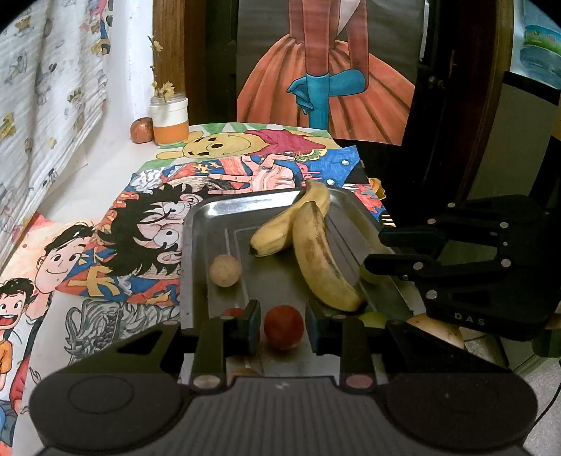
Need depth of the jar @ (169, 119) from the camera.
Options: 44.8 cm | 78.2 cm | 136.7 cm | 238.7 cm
44.8 cm
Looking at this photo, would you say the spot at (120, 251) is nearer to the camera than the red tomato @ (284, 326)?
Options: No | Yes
No
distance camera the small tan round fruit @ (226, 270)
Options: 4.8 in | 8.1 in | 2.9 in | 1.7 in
8.1 in
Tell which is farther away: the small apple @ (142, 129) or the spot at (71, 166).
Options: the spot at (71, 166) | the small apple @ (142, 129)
the small apple @ (142, 129)
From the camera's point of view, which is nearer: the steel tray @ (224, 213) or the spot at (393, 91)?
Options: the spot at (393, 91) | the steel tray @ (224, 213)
the steel tray @ (224, 213)
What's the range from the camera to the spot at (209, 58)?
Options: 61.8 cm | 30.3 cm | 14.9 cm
61.8 cm
